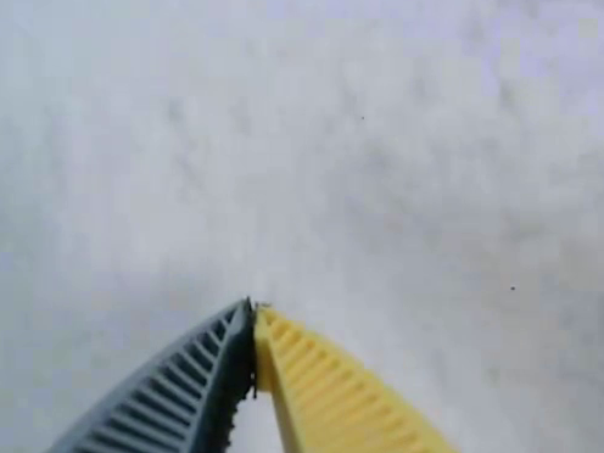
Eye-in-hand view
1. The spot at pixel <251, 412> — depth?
15.1 cm
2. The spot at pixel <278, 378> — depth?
10.5 cm
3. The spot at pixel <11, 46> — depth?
19.6 cm
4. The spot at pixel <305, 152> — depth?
17.1 cm
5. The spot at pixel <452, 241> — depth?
15.8 cm
